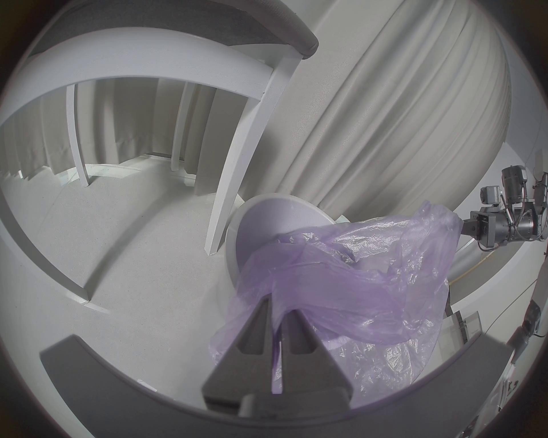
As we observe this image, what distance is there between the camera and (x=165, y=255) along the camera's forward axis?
1.010ft

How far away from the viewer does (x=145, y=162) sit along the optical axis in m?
0.445

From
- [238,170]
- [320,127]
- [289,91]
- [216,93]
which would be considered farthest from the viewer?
[320,127]

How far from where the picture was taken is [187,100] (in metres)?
0.318

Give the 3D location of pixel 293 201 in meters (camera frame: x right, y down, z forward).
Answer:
(0.035, -0.033, 0.259)

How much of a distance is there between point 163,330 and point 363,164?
2.382 feet

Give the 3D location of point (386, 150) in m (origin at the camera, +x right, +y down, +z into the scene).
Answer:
(0.455, -0.280, 0.474)

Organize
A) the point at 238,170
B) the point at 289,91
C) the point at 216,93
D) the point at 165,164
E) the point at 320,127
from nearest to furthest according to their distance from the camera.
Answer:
the point at 238,170 < the point at 216,93 < the point at 289,91 < the point at 320,127 < the point at 165,164

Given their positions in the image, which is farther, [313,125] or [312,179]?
[312,179]

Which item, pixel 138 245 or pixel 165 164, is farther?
pixel 165 164

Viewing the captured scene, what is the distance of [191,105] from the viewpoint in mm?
342

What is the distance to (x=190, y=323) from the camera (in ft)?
0.806

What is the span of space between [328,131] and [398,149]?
0.352 meters

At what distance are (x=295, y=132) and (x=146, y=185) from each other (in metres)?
0.496

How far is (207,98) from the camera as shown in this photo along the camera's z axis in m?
0.311

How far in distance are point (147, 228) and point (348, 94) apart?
0.680 metres

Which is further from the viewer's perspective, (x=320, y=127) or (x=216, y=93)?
(x=320, y=127)

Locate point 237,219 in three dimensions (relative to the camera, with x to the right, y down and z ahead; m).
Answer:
(-0.041, -0.001, 0.172)

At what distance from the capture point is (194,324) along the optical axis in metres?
0.247

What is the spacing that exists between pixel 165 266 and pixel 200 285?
3.76 inches

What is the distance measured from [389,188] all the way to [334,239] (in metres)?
0.684

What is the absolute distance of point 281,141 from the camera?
37.6 cm

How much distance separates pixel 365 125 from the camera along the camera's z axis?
1.103ft
